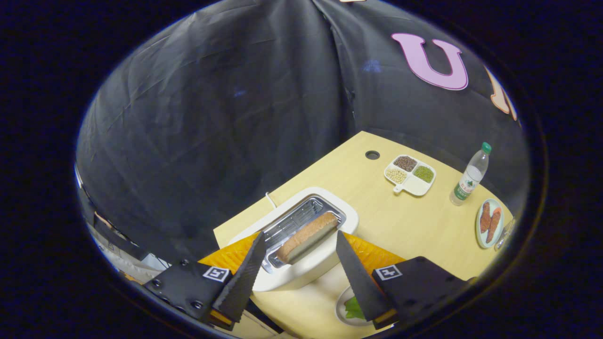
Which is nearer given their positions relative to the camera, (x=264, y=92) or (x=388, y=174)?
(x=388, y=174)

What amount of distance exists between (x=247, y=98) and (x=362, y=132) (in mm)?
548

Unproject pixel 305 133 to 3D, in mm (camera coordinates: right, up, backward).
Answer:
(-3, 242, -738)

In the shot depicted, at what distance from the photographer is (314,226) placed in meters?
0.156

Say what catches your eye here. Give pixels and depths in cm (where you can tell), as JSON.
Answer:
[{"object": "plate", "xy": [343, 310]}, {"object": "white toaster", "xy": [302, 270], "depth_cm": 15.0}, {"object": "wooden table", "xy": [401, 221], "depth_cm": 31.7}, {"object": "water bottle", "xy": [469, 174]}]

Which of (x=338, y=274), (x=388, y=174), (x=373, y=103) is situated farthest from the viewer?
(x=373, y=103)

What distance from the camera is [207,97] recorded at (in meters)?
0.433

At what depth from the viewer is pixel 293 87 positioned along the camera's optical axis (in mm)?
581

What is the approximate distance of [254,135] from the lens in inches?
24.90

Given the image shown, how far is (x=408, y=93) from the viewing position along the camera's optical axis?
0.430 m

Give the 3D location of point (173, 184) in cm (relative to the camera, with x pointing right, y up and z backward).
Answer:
(-62.3, -4.9, -52.6)

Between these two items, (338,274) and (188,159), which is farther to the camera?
(188,159)

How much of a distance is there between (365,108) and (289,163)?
505 mm

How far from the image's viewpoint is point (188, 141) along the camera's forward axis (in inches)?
18.95

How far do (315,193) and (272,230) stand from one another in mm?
96

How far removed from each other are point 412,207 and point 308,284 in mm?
338

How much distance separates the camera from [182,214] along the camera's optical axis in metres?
0.621

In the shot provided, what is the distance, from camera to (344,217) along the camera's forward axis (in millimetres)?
198
